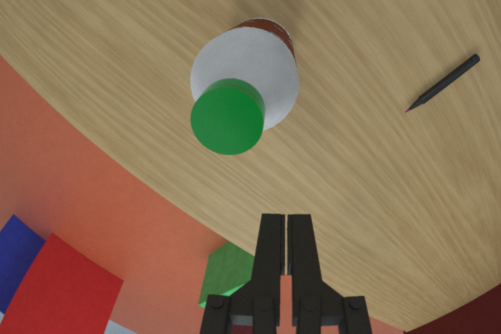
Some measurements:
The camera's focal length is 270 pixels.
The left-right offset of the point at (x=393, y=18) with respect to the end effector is 11 centimetres right.
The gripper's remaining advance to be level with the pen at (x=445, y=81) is 17 centimetres.
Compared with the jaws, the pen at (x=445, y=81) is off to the right.
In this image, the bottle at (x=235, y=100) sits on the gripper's left.
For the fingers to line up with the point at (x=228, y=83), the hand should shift 2 centimetres left.
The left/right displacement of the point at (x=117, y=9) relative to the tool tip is 17 centimetres left.
